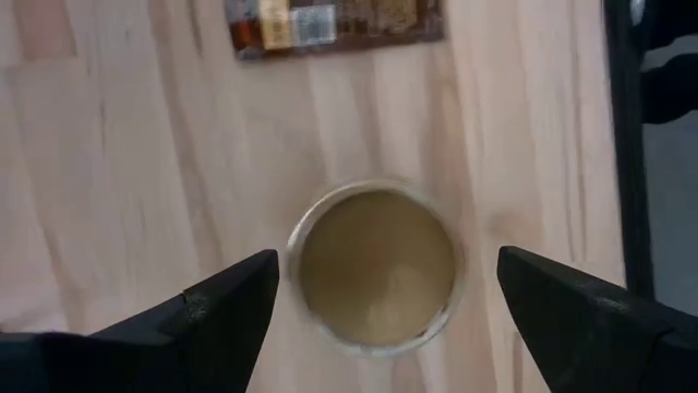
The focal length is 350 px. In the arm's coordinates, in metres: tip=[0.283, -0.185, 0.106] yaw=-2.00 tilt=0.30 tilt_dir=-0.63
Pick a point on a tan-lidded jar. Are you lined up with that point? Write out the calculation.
Tan-lidded jar: pixel (375, 268)
Spot straight below the gripper: (382, 258)
Error right in the picture ≈ -0.002 m
Error up in the picture ≈ -0.003 m
Picture right, in the arm's axes = (cos(yaw), sin(yaw)) = (cos(-2.00), sin(-2.00)) = (-0.416, -0.909)
Picture up, in the arm's axes = (-sin(yaw), cos(yaw)) = (0.909, -0.416)
Move = error right · picture right + error up · picture up = -0.002 · (-0.416, -0.909) + (-0.003) · (0.909, -0.416) = (-0.002, 0.003) m
Target = tip + move = (0.283, -0.185) + (-0.002, 0.003) = (0.281, -0.182) m
Distance to move = √((-0.002)² + 0.003²) = 0.004 m
Lined up (within 0.02 m)? 0.004 < 0.02, so yes
